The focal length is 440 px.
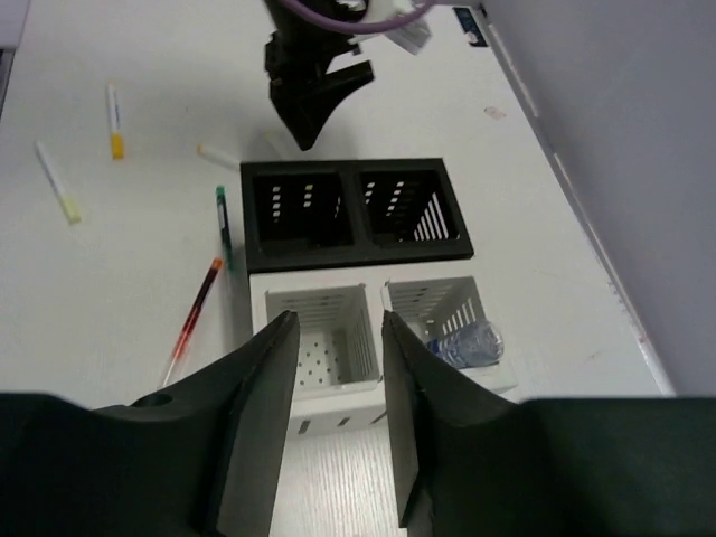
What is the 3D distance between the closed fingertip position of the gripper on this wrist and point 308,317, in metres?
0.238

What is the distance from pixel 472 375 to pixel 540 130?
1.653 ft

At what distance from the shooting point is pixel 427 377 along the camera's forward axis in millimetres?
90

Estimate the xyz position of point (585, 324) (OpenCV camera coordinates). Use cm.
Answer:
(26.7, 5.9, 51.2)

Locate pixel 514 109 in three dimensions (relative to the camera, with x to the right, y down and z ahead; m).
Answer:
(0.240, -0.256, 0.672)

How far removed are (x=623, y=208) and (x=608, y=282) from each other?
98mm

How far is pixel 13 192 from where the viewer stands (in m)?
0.468

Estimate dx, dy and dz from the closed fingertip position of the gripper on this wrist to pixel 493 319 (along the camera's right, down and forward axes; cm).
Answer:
(11.2, 1.8, 19.3)

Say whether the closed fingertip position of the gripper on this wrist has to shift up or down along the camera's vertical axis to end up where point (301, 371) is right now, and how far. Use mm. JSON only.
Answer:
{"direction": "down", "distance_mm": 74}

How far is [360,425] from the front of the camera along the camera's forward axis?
1.251ft

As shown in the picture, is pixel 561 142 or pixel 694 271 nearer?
pixel 694 271

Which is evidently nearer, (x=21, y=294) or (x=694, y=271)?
(x=21, y=294)

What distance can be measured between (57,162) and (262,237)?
262 millimetres

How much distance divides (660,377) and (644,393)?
0.146ft

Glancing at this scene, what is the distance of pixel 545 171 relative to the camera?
2.031 feet

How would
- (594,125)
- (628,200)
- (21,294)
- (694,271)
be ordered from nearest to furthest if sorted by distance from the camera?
(21,294) → (694,271) → (628,200) → (594,125)

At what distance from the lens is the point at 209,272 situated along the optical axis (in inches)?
18.01

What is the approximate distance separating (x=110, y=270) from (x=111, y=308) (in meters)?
0.043

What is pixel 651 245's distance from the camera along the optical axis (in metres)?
0.523

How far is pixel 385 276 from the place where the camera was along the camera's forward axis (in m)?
0.345

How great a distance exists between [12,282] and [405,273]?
1.253 feet

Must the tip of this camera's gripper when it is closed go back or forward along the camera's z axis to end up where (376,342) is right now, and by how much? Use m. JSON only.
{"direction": "forward", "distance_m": 0.169}

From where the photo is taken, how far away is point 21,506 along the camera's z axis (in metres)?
0.033

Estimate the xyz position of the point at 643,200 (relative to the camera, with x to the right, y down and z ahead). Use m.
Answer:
(0.347, -0.090, 0.527)

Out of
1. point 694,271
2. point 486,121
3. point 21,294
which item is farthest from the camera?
point 486,121

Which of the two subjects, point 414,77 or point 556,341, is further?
point 414,77

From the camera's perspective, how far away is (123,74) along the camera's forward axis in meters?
0.573
